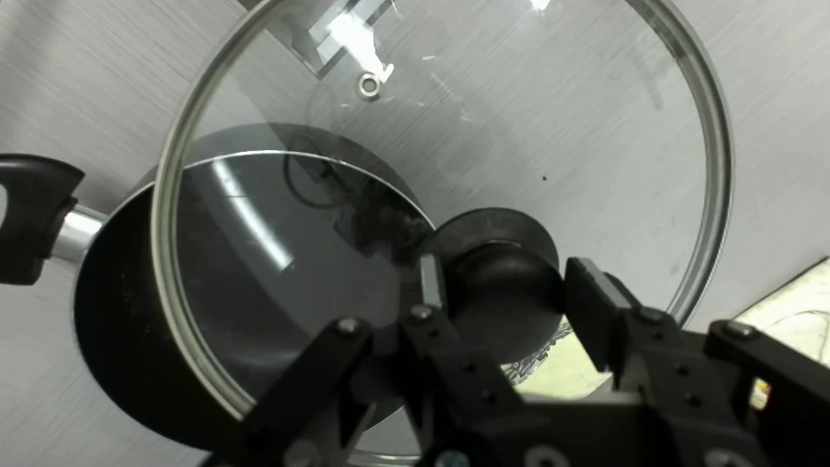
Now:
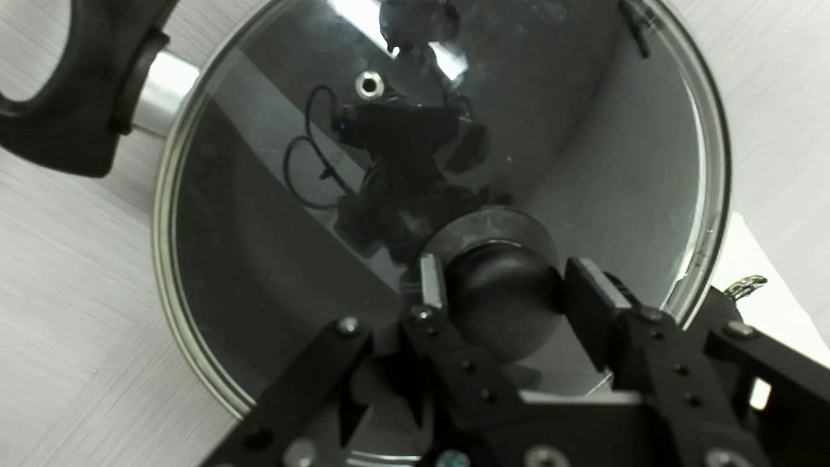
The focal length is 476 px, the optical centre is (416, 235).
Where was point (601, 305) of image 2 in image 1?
on the gripper
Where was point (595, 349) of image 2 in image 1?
on the gripper
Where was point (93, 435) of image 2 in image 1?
[41, 419]
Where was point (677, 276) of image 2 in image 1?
hidden
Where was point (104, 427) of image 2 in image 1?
[49, 413]
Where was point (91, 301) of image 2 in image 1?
[37, 325]
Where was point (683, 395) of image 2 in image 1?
on the gripper
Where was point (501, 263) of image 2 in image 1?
moved
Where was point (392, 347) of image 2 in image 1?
on the gripper
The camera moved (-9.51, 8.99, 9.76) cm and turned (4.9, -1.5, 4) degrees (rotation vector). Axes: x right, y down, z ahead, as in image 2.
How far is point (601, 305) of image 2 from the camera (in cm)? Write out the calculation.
In image 1: it moves with the camera, so can't triangulate
Depth by eye ≈ 14.0 cm
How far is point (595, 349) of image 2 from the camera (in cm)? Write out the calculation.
In image 1: it moves with the camera, so can't triangulate
Depth by eye ≈ 14.4 cm
